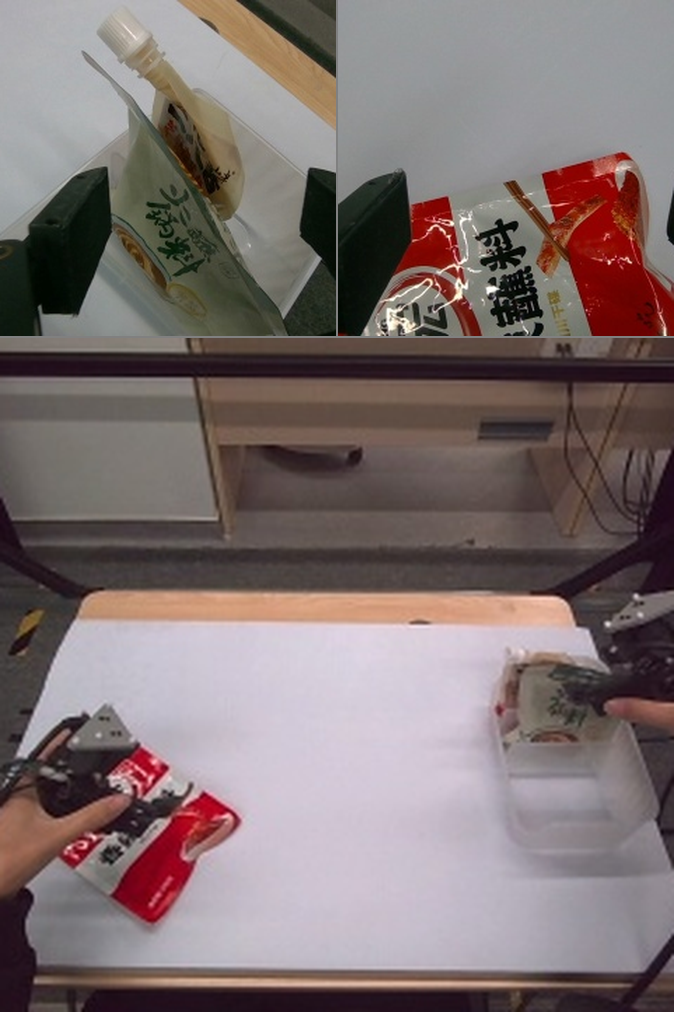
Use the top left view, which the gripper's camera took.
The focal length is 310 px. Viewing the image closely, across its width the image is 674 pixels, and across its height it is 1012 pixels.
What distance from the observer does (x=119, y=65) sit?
12.22 inches

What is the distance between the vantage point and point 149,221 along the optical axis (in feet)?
0.576

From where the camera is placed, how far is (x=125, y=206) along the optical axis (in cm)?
18.2

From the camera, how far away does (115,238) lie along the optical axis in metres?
0.245

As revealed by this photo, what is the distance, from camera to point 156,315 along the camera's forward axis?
0.745ft

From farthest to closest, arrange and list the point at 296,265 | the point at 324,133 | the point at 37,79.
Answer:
the point at 324,133 → the point at 37,79 → the point at 296,265

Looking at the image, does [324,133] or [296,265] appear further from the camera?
[324,133]

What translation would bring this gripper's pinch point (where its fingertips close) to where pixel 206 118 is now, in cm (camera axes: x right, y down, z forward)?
(0.2, -2.6, 0.6)

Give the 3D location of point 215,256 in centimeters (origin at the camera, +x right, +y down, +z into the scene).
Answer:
(2.2, 4.2, 14.4)

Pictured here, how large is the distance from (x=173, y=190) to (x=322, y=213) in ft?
0.244

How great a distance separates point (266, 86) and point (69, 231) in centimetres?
31.1

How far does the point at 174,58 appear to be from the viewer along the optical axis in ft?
1.065

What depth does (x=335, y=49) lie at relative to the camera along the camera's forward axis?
1261 mm

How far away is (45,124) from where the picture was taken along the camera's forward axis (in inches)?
10.81

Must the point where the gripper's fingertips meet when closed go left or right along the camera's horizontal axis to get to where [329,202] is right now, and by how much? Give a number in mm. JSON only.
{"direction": "right", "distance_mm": 32}

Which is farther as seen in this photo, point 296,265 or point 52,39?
point 52,39

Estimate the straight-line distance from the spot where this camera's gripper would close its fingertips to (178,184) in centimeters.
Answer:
2.8

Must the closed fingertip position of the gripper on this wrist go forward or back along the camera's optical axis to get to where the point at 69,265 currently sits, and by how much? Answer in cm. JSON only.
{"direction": "back", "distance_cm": 4.3}

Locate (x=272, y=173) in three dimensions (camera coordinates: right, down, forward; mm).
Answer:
(80, 4, 228)

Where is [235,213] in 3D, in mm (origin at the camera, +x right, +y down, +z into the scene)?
(59, 39, 261)

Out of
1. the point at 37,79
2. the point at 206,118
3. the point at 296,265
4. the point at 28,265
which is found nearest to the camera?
the point at 28,265

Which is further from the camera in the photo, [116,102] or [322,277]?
[322,277]

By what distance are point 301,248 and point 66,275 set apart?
9.55 inches

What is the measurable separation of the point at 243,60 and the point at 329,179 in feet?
0.924

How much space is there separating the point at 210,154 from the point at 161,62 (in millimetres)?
44

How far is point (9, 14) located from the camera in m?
0.315

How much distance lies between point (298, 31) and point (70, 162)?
132.9 centimetres
